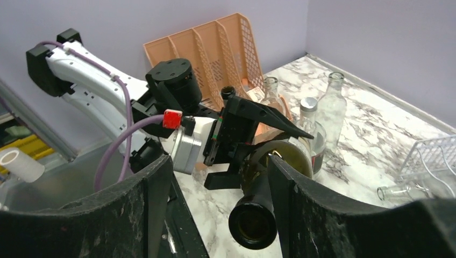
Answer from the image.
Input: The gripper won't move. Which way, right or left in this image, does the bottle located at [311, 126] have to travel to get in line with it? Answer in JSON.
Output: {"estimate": "left"}
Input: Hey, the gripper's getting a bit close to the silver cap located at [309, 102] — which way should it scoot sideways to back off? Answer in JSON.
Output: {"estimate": "left"}
